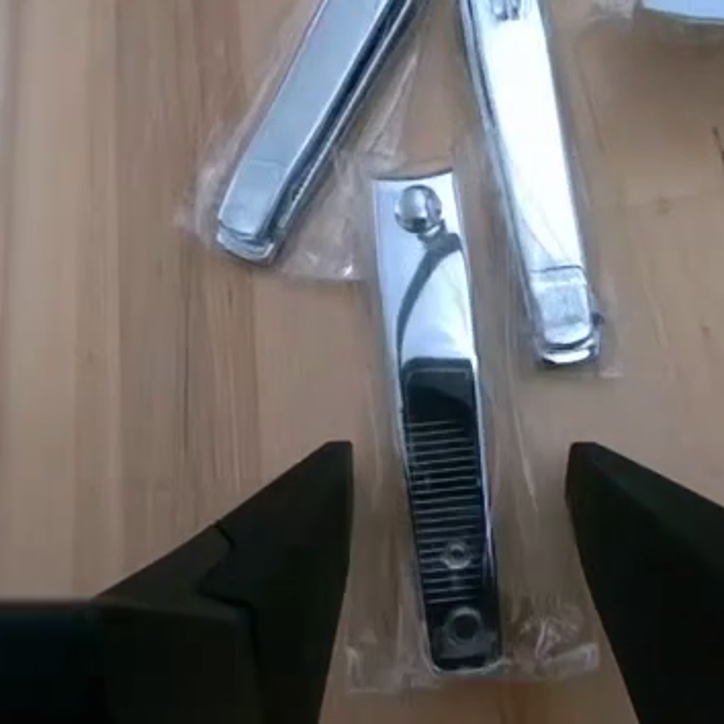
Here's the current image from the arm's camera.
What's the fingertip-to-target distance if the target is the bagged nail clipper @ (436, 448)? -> About 0.8 centimetres.
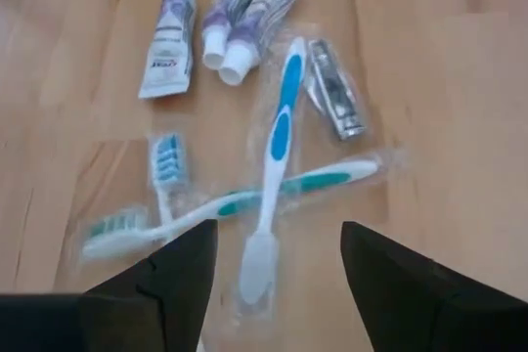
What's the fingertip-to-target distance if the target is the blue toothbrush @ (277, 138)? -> About 7.6 centimetres.
